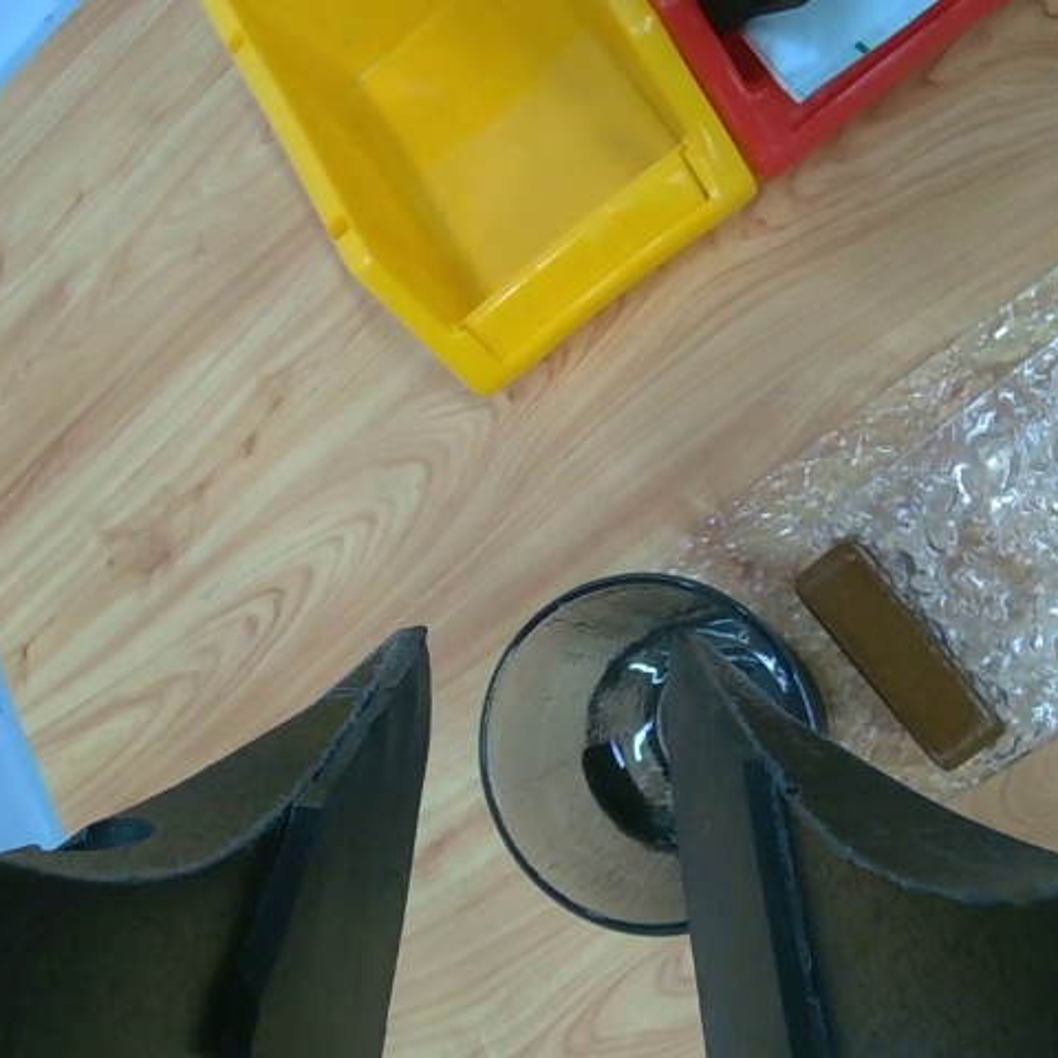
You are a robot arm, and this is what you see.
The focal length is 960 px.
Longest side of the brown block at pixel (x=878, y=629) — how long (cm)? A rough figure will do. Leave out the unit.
6
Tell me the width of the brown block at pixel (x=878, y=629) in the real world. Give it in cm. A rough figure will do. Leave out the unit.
2
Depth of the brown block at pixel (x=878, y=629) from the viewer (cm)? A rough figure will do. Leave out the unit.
23
